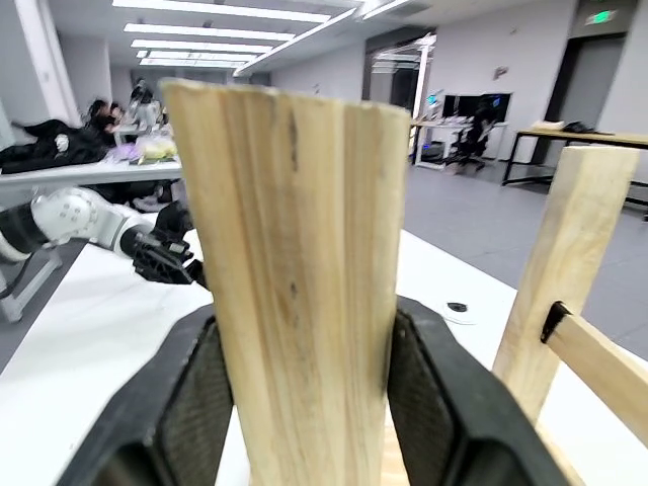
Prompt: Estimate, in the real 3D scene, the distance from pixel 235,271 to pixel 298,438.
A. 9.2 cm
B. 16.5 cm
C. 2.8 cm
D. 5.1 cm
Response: D.

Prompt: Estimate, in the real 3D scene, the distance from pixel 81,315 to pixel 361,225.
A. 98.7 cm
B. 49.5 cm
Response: B.

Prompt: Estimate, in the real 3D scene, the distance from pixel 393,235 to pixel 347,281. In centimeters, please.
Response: 1.5 cm

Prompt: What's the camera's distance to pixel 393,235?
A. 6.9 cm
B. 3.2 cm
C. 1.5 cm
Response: A.

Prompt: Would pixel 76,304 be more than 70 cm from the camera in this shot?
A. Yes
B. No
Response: B.

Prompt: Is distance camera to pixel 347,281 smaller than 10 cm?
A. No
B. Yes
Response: B.

